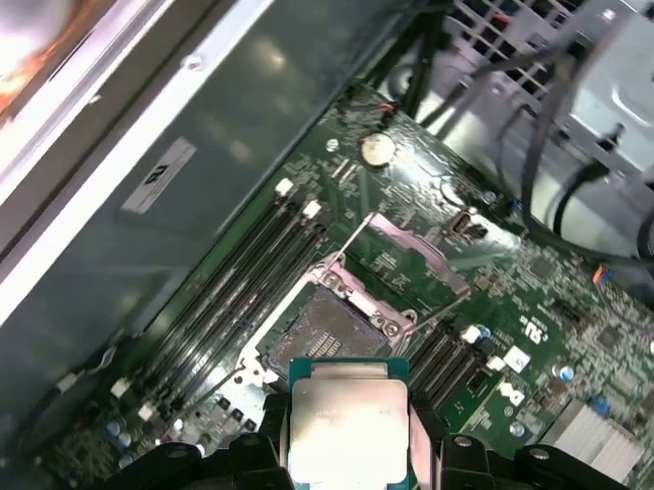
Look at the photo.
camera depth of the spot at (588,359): 9.6 in.
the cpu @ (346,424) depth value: 5.8 in.
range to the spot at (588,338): 9.6 in.
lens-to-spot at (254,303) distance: 9.5 in.
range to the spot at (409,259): 9.7 in.
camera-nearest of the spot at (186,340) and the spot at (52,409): The spot at (52,409).
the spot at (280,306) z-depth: 9.6 in.
